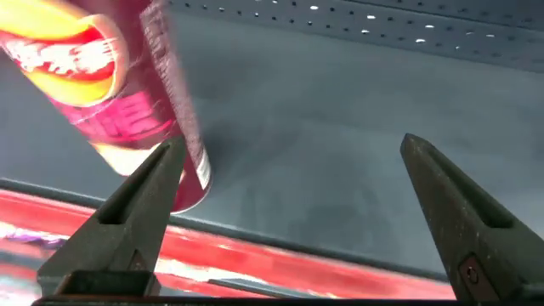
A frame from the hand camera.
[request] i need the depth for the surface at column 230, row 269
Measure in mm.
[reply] 229 mm
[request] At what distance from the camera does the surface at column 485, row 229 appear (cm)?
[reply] 7.6 cm
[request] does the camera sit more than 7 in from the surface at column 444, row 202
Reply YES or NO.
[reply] NO
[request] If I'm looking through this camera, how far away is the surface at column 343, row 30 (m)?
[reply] 0.383 m
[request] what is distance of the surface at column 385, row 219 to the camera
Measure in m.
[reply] 0.249 m
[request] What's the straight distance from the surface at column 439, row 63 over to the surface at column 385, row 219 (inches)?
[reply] 10.3 in
